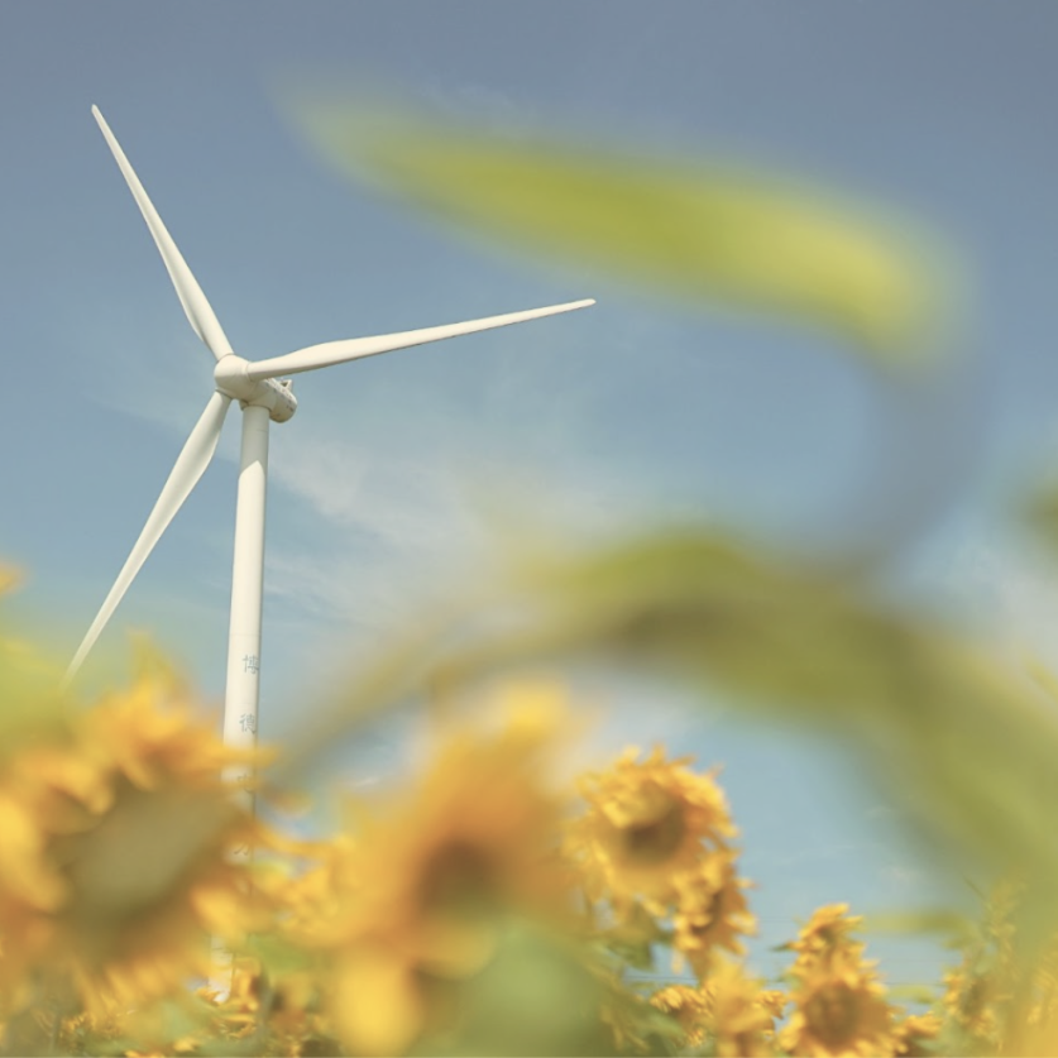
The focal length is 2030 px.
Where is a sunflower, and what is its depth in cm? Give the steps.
Pixel: (445, 874)
Edges: (345, 1045), (553, 695)
Apparent size = sqrt((553 - 345)^2 + (1045 - 695)^2) = 407 px
Physical size ≈ 15.7 cm
Depth = focal length * physical size / apparent size = 2030 * 15.7 / 407 = 78.3 cm
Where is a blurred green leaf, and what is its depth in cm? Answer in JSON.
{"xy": [817, 683], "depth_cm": 48.4}
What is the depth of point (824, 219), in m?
0.447
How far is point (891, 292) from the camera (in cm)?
45.3
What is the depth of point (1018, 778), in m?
0.482
